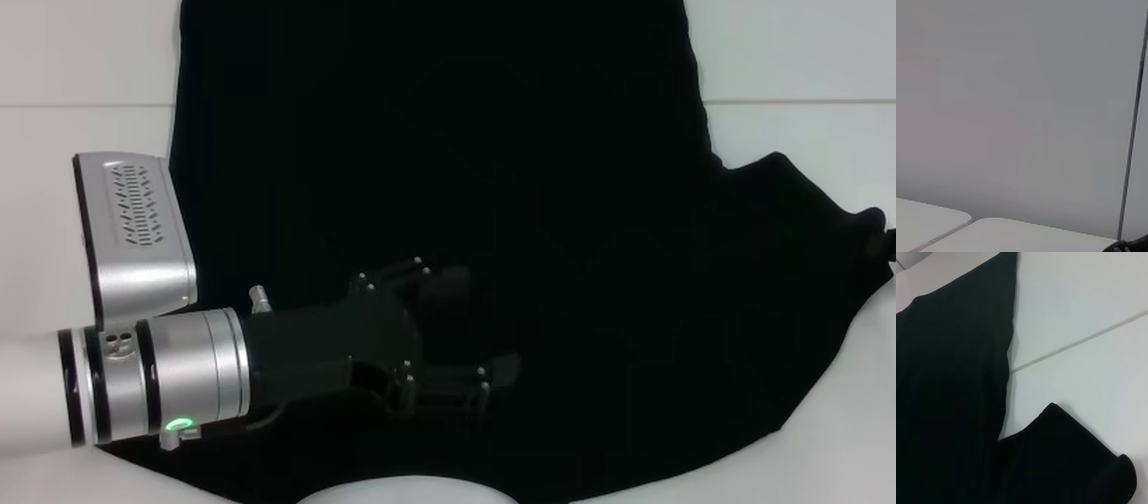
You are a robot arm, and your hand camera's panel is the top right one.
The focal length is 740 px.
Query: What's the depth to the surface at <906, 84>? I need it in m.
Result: Approximately 0.917m.
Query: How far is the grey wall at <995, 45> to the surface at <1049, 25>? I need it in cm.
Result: The distance is about 6.9cm.
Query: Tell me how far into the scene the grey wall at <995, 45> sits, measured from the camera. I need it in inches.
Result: Around 34.5in.
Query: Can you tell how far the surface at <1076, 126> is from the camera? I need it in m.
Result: Depth: 0.858m.
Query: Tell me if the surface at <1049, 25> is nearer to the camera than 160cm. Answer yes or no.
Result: Yes.
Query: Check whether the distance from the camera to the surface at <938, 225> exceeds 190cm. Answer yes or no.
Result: No.
